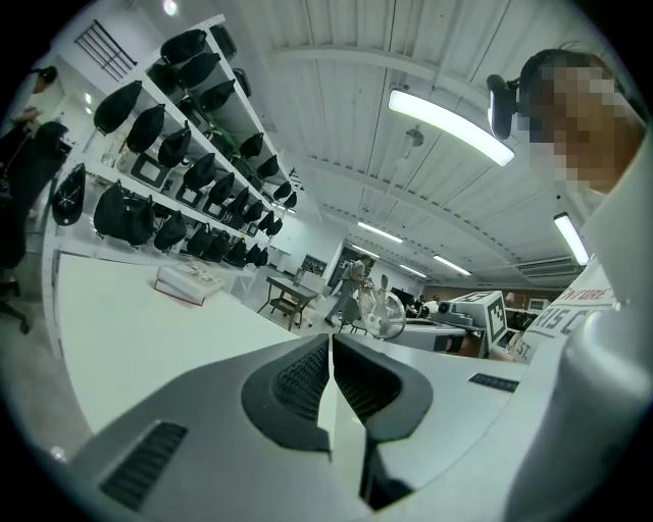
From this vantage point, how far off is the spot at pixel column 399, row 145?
It's roughly 1.64 m from the lens.
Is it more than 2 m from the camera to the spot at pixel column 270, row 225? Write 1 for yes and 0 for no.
0
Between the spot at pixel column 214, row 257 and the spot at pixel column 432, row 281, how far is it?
I get 5.19 m.
